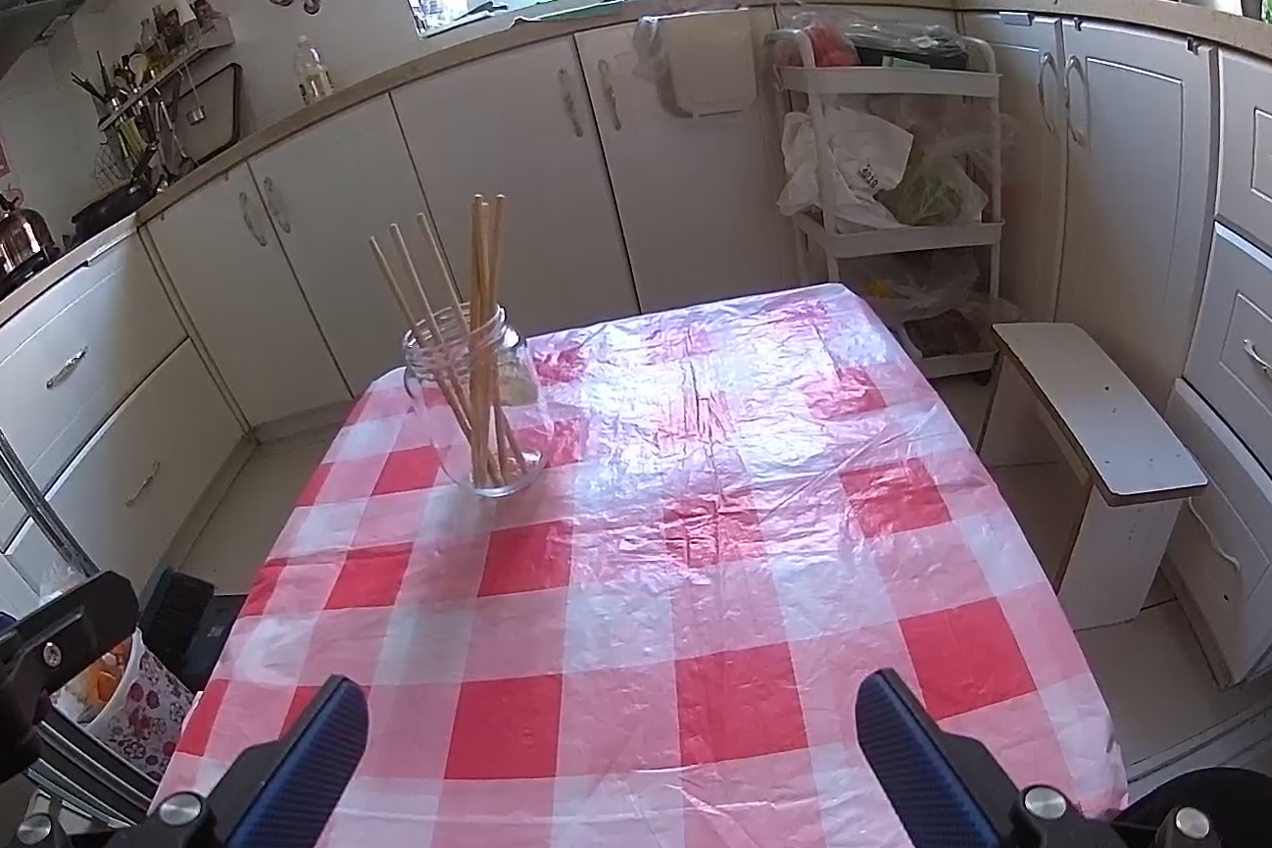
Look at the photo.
Based on the photo, the length of the jar is estimated at 13.2cm.
Relative to the camera, the white stool sits at a depth of 61.5cm.
Ranking the red-and-white checked plastic cloth and the jar by depth, the farther comes out as the jar.
